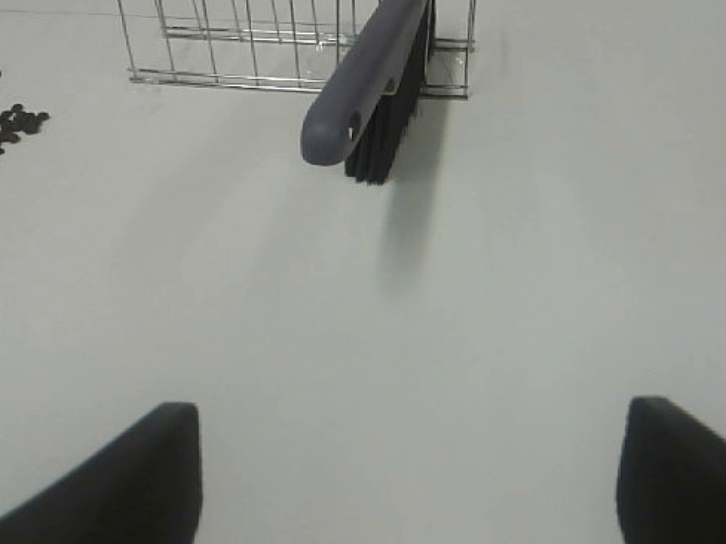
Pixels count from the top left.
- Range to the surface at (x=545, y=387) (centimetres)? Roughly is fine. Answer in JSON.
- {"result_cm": 43}
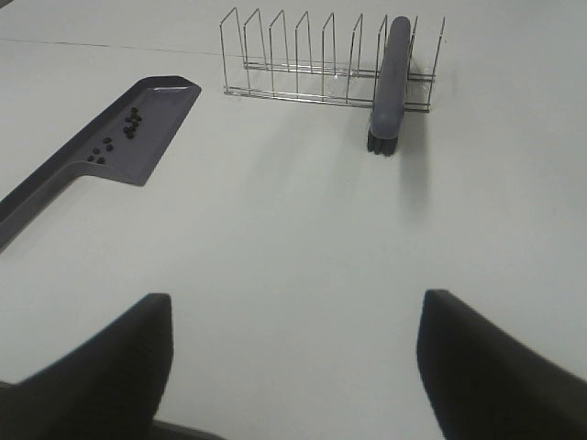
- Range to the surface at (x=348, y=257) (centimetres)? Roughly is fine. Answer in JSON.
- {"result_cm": 46}
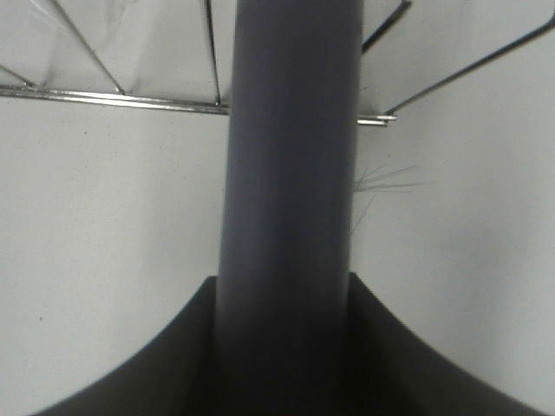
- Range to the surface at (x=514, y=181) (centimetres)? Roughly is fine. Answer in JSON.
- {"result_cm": 21}
